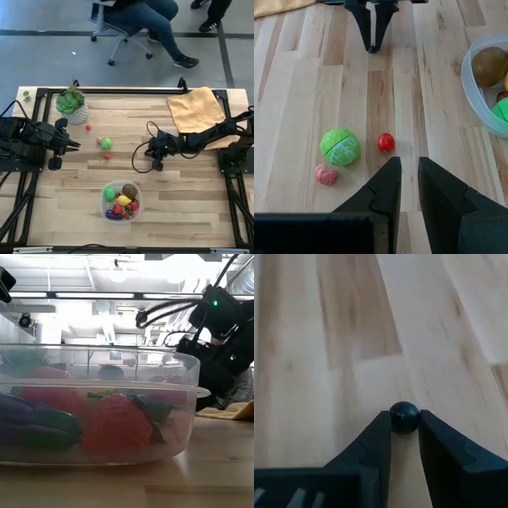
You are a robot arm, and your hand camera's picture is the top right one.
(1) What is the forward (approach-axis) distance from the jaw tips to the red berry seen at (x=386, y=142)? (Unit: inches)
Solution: 7.1 in
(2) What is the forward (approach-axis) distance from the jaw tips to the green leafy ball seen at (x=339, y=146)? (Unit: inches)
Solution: 6.2 in
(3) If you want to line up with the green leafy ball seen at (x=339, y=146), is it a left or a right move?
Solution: Left
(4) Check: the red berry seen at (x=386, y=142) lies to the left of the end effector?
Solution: Yes
